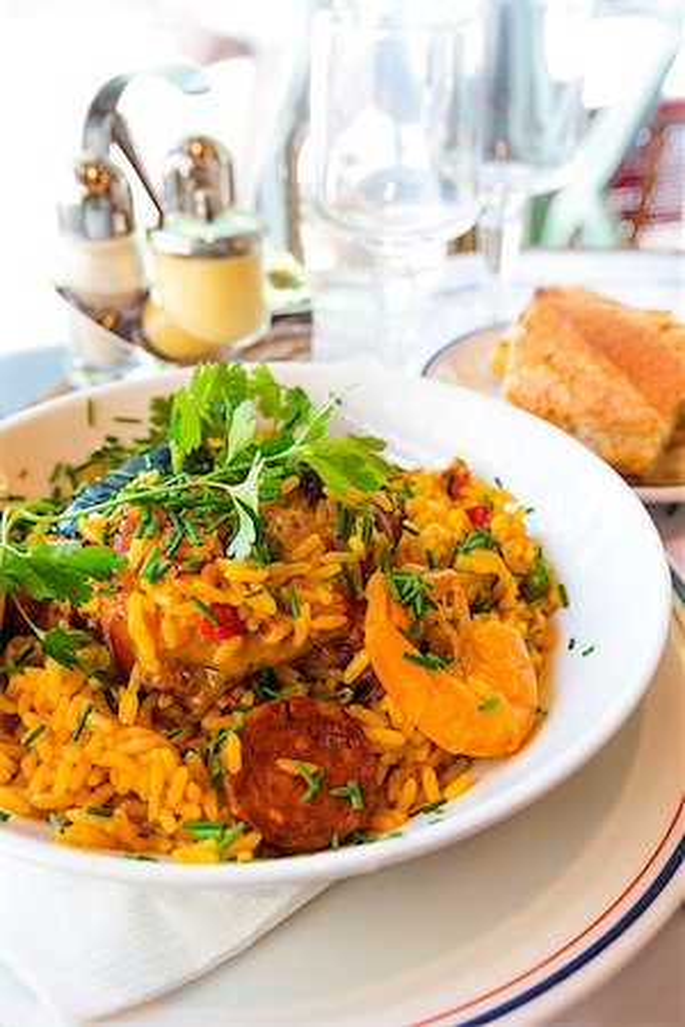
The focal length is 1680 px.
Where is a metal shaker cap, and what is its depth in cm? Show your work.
Location: (97, 201)
Opposite edges: (94, 158), (97, 238)
Apparent span = √((97 − 94)² + (238 − 158)²) = 80 px
True span ≈ 3.3 cm
Depth = focal length × true span / apparent span = 1680 × 3.3 / 80 = 69.3 cm
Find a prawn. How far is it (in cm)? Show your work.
Location: (460, 672)
Opposite edges: (371, 580), (524, 740)
Apparent span = √((524 − 371)² + (740 − 580)²) = 221 px
True span ≈ 6.2 cm
Depth = focal length × true span / apparent span = 1680 × 6.2 / 221 = 47.1 cm
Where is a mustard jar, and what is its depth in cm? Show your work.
Location: (204, 259)
Opposite edges: (202, 135), (206, 354)
Apparent span = √((206 − 202)² + (354 − 135)²) = 219 px
True span ≈ 9.1 cm
Depth = focal length × true span / apparent span = 1680 × 9.1 / 219 = 69.8 cm
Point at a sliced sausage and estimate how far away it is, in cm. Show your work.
Location: (291, 790)
Opposite edges: (291, 699), (313, 850)
Apparent span = √((313 − 291)² + (850 − 699)²) = 153 px
True span ≈ 4.1 cm
Depth = focal length × true span / apparent span = 1680 × 4.1 / 153 = 45.0 cm
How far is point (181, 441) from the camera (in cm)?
51.0
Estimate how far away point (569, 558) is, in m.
0.524
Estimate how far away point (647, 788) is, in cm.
45.9
